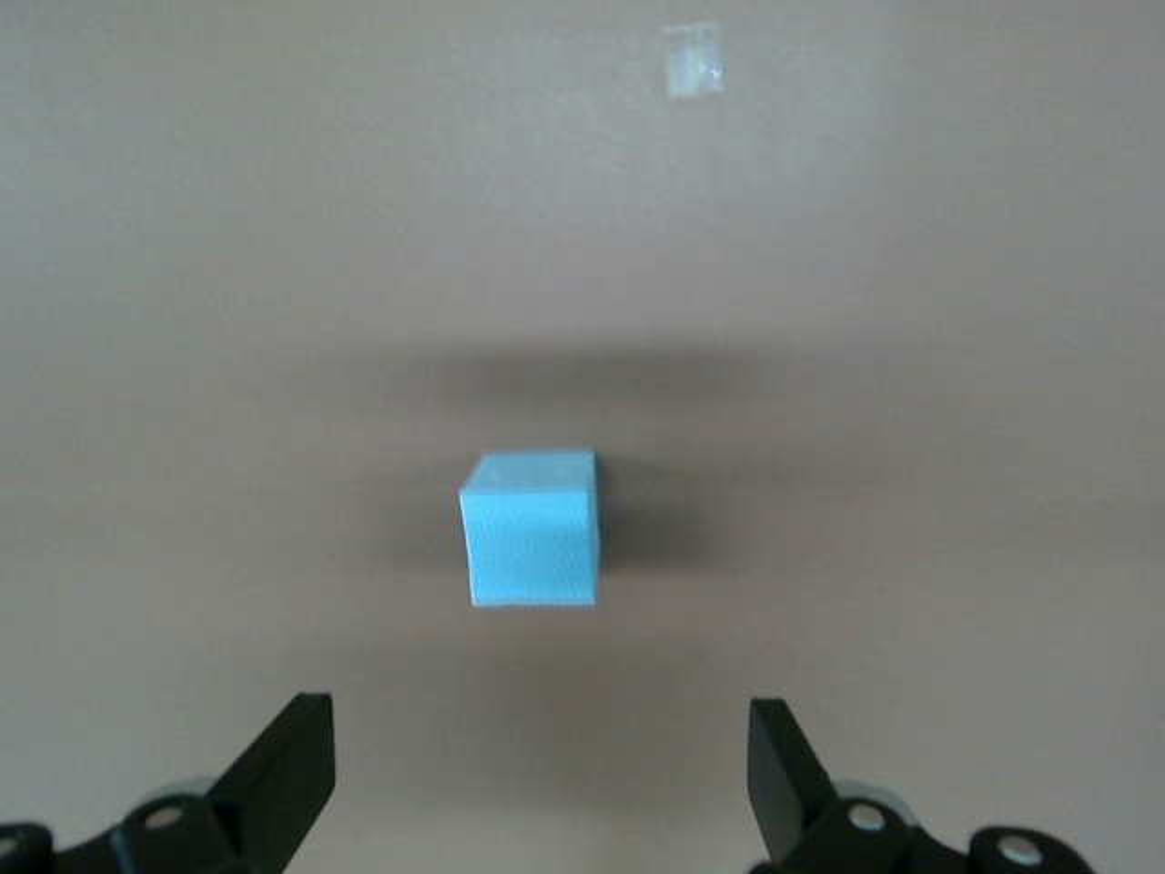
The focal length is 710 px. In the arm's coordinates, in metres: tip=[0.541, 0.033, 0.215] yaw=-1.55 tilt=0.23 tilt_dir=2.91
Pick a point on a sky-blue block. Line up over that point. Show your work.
Sky-blue block: pixel (528, 501)
Going straight down, the gripper lands at: (582, 489)
Error right in the image ≈ -0.022 m
Error up in the image ≈ -0.004 m
Image right, in the arm's axes = (cos(yaw), sin(yaw)) = (cos(-1.55), sin(-1.55)) = (0.021, -1.000)
Image up, in the arm's axes = (-sin(yaw), cos(yaw)) = (1.000, 0.021)
Move = error right · image right + error up · image up = -0.022 · (0.021, -1.000) + (-0.004) · (1.000, 0.021) = (-0.004, 0.022) m
Goal = tip + move = (0.541, 0.033) + (-0.004, 0.022) = (0.537, 0.055) m
Length of the move = √((-0.004)² + 0.022²) = 0.022 m
Lined up before moving (within 0.02 m)? 0.022 ≥ 0.02, so no
